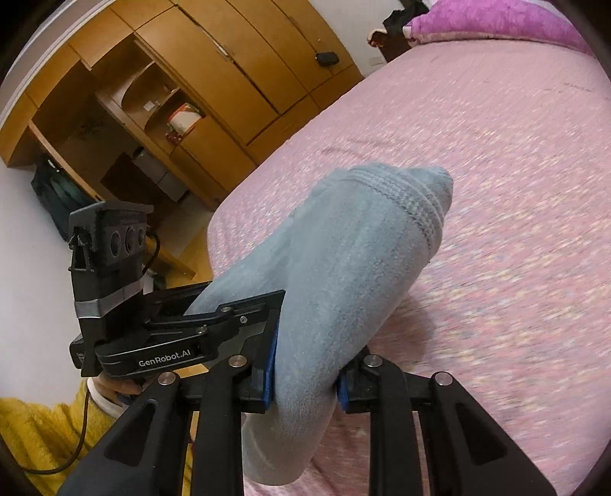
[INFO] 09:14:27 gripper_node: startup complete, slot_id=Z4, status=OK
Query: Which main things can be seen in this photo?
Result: Gripper, grey-blue fabric, bed, wooden cabinets, purple pillow
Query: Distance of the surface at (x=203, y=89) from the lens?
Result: ~145cm.
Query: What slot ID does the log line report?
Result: Z4
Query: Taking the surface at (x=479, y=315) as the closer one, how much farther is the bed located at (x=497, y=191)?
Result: ~4cm.
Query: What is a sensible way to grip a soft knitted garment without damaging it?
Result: Pinch it gently, without yanking
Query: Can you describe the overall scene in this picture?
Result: A black gripper holds a piece of soft grey-blue fabric over a bed with a pink patterned cover. Wooden cabinets with open shelves stand in the background, and a fluffy purple pillow lies at the far end of the bed. Part of a person's yellow sleeve shows at the lower left.
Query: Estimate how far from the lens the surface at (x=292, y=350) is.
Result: ~8cm.
